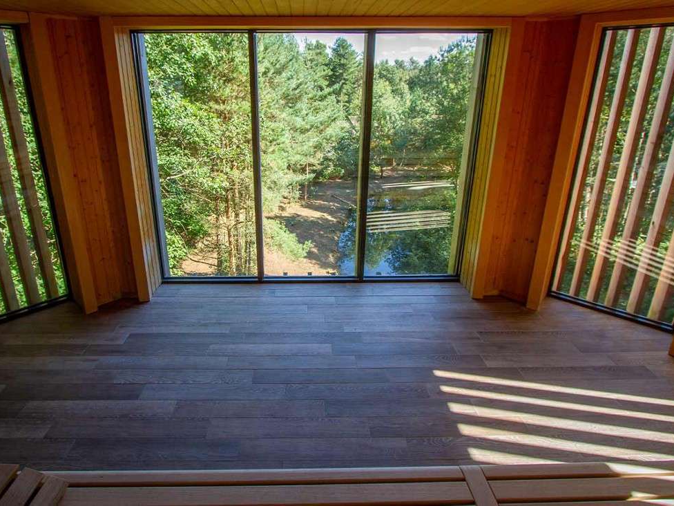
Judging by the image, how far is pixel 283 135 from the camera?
4.66 metres

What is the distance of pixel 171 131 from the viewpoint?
17.3ft

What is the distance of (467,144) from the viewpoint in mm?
3957

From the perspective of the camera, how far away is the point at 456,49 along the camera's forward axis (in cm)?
368

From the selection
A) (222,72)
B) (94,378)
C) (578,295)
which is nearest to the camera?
(94,378)

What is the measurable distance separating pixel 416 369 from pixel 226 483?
1705 mm

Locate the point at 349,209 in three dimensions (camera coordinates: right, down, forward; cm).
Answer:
(11, -45, 418)

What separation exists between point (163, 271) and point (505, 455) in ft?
11.1

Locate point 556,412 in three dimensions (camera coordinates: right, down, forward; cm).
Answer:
(133, 97, 259)

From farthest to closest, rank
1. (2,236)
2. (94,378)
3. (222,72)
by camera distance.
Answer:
(222,72), (2,236), (94,378)

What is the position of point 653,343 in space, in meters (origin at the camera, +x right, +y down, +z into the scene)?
(2.46, 0.71, 3.39)

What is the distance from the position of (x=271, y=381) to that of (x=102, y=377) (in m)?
1.16

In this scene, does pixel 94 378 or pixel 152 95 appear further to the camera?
pixel 152 95

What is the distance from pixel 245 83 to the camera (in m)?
4.62

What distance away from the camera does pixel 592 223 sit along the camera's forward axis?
377 centimetres

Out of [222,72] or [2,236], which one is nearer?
[2,236]

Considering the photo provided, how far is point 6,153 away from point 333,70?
9.82 ft

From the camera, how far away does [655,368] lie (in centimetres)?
308

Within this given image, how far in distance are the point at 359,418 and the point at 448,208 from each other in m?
2.45

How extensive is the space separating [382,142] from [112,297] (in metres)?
2.94

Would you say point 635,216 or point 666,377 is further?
point 635,216

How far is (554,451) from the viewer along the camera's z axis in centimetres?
230

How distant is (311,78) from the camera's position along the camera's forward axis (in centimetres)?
424
